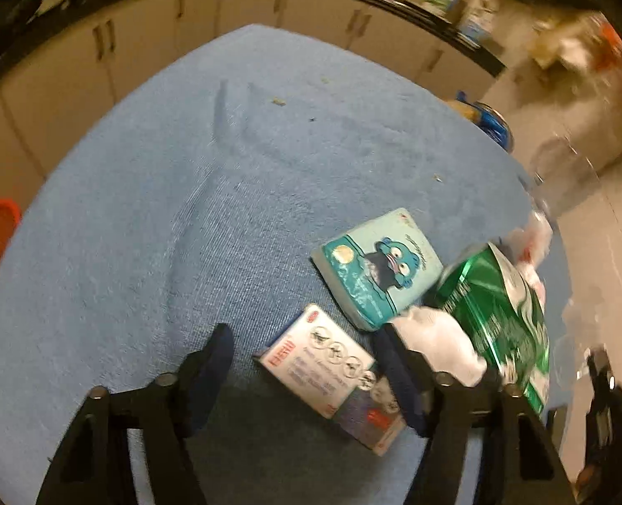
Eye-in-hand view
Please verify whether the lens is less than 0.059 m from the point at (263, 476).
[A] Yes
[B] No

[B]

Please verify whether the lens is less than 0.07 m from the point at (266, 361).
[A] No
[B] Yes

[A]

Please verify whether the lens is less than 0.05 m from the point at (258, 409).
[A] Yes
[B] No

[B]

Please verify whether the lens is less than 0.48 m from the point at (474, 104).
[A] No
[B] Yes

[A]

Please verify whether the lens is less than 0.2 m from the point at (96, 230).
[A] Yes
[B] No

[A]

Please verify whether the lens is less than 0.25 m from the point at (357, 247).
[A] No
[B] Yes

[B]

